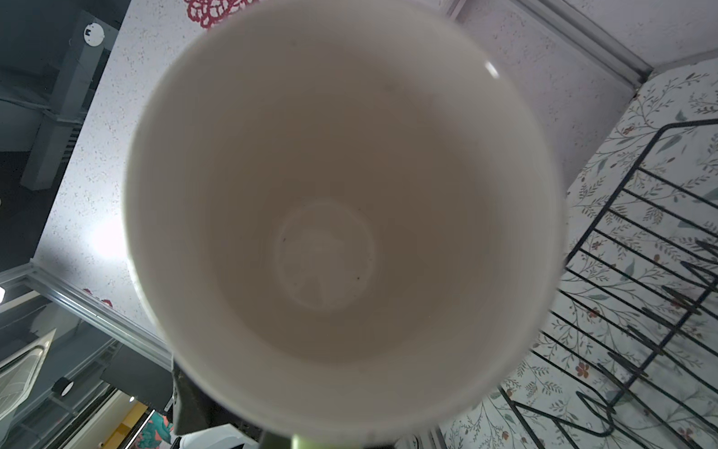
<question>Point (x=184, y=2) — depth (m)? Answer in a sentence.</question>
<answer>From the lens, point (x=184, y=2) is about 0.574 m away.</answer>
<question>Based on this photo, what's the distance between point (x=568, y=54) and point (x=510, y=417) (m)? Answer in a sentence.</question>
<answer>The vector from point (x=568, y=54) to point (x=510, y=417) has a length of 0.641 m.</answer>
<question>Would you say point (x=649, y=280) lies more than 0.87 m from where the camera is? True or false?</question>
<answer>False</answer>
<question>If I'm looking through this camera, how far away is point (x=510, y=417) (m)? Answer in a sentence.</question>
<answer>Along the camera's viewing axis, point (x=510, y=417) is 0.489 m out.</answer>
